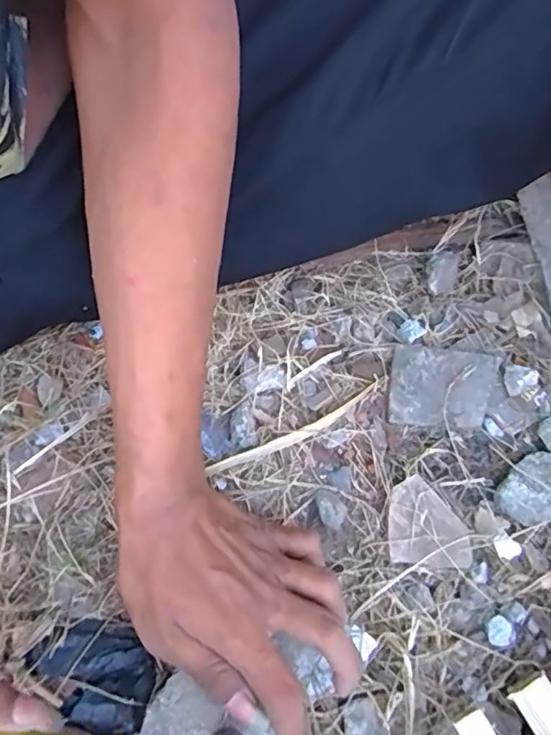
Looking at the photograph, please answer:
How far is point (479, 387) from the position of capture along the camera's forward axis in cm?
36.8

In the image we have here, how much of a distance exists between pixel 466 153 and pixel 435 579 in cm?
24.7

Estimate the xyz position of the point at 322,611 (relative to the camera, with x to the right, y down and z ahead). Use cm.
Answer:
(2.5, 12.9, 28.1)

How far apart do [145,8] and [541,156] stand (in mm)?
196

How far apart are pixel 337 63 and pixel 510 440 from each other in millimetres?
263

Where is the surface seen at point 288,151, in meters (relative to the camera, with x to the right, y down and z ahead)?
(0.007, -0.112, 0.277)

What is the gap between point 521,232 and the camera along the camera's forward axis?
40.9cm

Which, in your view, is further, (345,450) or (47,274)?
(345,450)

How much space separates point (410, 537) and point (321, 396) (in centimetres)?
10.9

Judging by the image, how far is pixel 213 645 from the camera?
26.9cm

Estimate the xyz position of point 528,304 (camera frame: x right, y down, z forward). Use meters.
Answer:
(0.182, -0.046, 0.383)

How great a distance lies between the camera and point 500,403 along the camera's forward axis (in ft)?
1.217

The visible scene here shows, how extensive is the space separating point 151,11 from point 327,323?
23.1 centimetres

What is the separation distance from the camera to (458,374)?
0.368 meters

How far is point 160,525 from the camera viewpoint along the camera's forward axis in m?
0.279

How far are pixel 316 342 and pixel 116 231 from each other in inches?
7.51

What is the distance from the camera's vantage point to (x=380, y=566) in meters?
0.332

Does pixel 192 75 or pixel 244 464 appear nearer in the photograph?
pixel 192 75

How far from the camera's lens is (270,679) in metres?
0.263

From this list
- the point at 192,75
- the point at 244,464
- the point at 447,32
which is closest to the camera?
the point at 192,75

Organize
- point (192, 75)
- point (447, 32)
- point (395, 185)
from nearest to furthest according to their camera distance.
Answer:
point (192, 75)
point (447, 32)
point (395, 185)

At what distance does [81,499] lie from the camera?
1.104 ft
